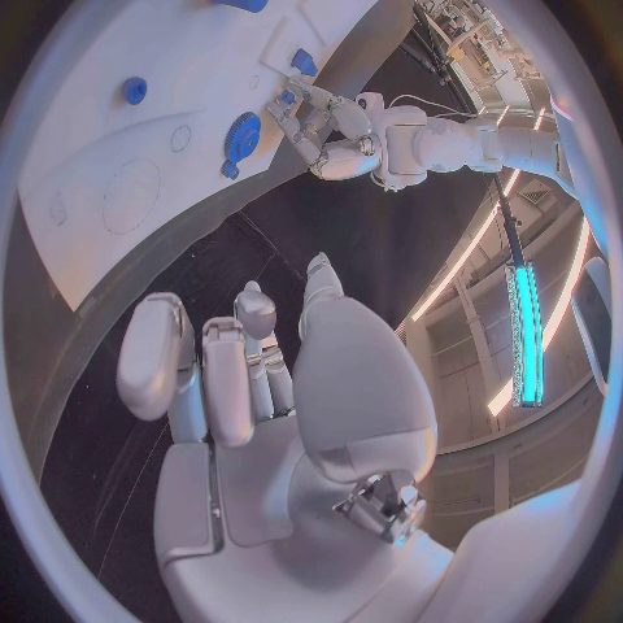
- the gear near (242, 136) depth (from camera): 0.171 m
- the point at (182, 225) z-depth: 0.207 m
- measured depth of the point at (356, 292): 1.139 m
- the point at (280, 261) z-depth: 1.019 m
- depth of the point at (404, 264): 0.970 m
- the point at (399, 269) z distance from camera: 0.996 m
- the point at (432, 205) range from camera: 0.743 m
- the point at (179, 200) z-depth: 0.164 m
